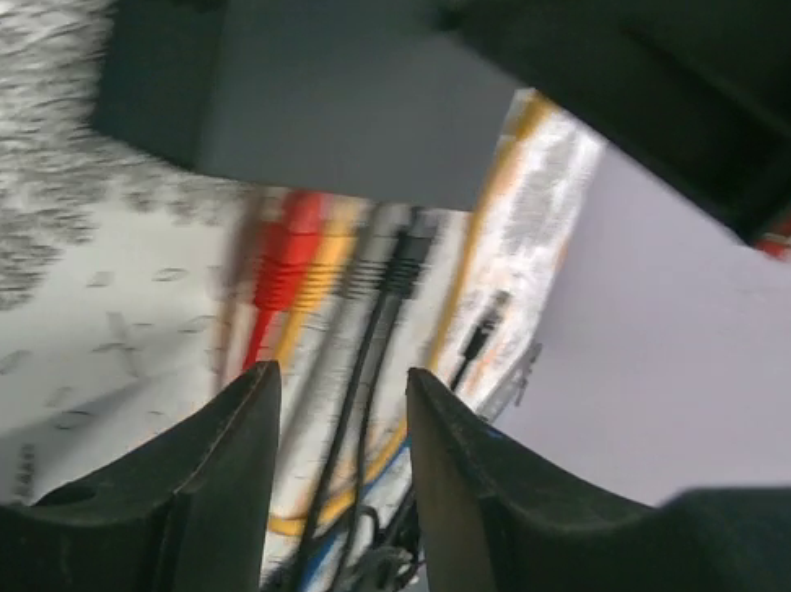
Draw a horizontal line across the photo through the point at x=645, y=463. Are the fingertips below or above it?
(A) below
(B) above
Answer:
(B)
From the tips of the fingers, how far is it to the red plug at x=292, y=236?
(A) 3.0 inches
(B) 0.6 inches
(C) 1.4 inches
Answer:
(C)
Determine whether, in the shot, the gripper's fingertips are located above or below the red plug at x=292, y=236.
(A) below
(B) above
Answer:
(A)
